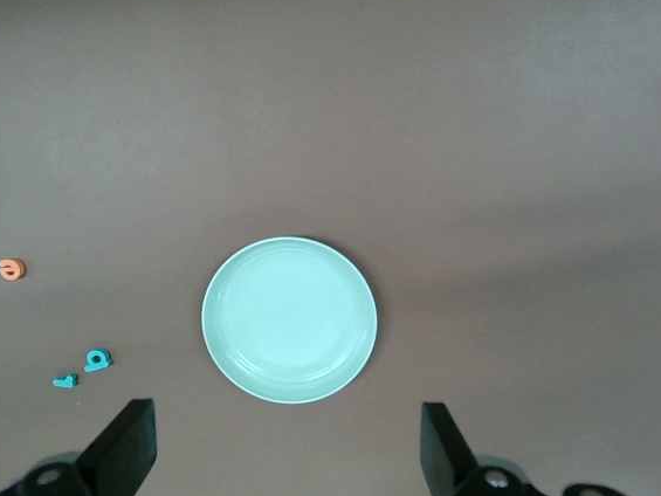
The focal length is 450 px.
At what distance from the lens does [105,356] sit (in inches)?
21.39

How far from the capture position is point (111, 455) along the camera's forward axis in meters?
0.115

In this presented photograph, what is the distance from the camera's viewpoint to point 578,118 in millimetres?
481

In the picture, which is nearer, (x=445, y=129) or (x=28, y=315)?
(x=445, y=129)

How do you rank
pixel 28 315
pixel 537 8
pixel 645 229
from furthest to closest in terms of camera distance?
pixel 28 315 > pixel 645 229 > pixel 537 8

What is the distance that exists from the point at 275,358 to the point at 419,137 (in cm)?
30.4

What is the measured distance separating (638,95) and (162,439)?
26.79 inches

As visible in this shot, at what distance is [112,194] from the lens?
512 millimetres

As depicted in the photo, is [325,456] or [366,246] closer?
[366,246]

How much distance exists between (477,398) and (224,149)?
417 mm

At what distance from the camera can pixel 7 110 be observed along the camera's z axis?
1.628 ft

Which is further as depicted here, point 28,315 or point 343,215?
point 28,315

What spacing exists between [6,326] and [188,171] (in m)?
0.308

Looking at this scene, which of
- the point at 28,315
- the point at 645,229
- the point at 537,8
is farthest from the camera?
the point at 28,315

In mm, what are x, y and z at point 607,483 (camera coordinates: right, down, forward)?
(343, 292, 562)

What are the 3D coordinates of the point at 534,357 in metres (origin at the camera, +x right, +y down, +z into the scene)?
(0.239, 0.129, 0.534)

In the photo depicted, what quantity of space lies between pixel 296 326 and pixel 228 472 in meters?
0.221

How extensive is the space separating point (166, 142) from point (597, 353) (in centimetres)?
55.1

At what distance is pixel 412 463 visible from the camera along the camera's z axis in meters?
0.567

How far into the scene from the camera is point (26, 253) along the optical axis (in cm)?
52.9

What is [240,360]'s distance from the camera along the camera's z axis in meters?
0.540

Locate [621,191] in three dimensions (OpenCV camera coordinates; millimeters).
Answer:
(317, -62, 495)

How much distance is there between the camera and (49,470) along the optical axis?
0.102 metres
